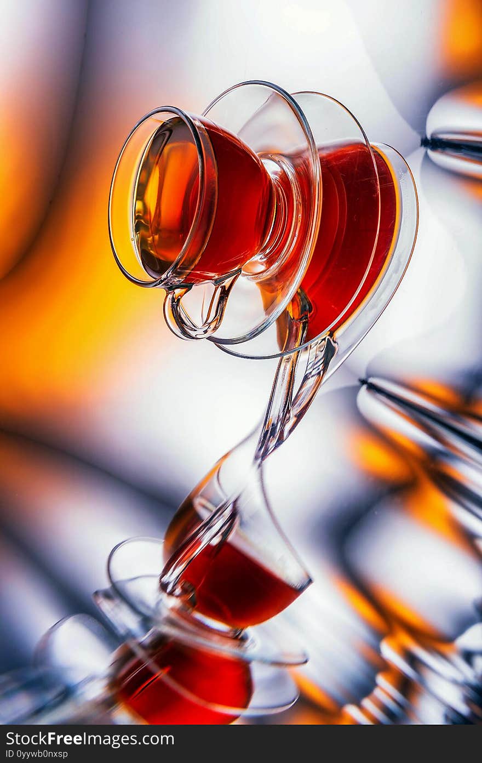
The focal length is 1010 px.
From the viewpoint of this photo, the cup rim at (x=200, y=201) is three hundred ninety-eight millimetres away.
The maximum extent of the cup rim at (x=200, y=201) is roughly seventy millimetres.
